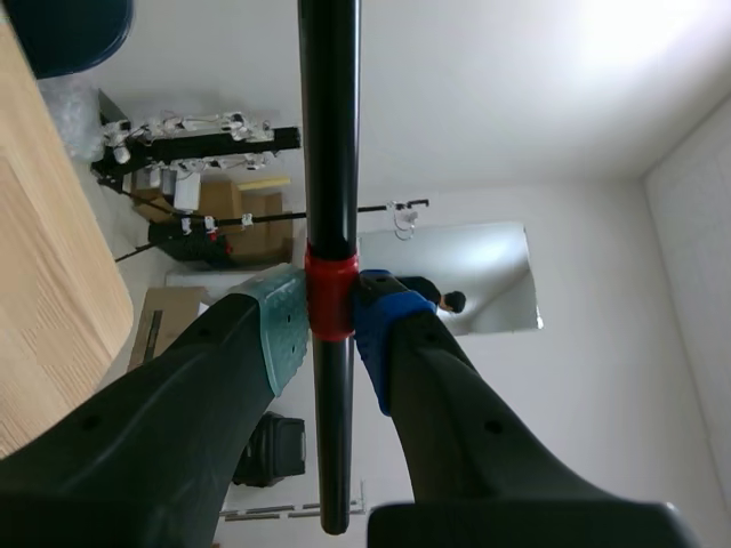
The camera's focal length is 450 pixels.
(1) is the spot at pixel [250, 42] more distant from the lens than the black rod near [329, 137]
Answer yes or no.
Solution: Yes.
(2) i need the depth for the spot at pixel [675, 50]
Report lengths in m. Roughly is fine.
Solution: 1.64 m.
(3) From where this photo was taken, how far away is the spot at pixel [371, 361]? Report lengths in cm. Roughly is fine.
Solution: 11 cm.
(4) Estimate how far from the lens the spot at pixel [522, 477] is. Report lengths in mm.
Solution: 56 mm.
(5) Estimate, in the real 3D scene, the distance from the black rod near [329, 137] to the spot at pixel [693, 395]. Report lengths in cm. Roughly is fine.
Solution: 292 cm.
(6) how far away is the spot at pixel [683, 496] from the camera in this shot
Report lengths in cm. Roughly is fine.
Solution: 226 cm.
